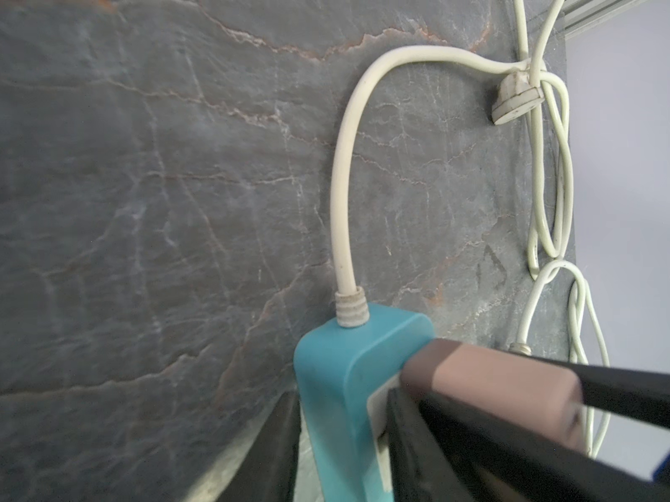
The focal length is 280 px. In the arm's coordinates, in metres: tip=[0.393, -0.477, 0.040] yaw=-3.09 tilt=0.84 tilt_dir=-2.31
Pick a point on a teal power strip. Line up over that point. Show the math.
Teal power strip: pixel (344, 382)
Going straight down, the gripper lands at: (335, 409)
Offset right in the picture ≈ -0.003 m
Offset up in the picture ≈ 0.011 m
Picture right, in the arm's axes = (cos(yaw), sin(yaw)) = (cos(-3.09), sin(-3.09)) = (-0.999, -0.052)
Picture up, in the arm's axes = (-sin(yaw), cos(yaw)) = (0.052, -0.999)
Move = offset right × picture right + offset up × picture up = -0.003 × (-0.999, -0.052) + 0.011 × (0.052, -0.999) = (0.004, -0.011) m
New position = tip + move = (0.393, -0.477) + (0.004, -0.011) = (0.397, -0.488) m
Length of the move = √(0.004² + (-0.011)²) = 0.012 m
Lined up before moving (within 0.02 m)? 0.012 < 0.02, so yes
